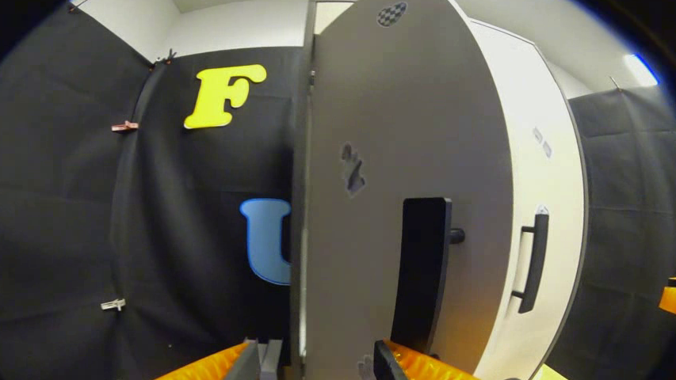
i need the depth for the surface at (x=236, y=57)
about 862 mm
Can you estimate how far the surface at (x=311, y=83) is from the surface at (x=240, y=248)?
about 644 mm
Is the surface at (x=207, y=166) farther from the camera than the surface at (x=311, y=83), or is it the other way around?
the surface at (x=207, y=166)
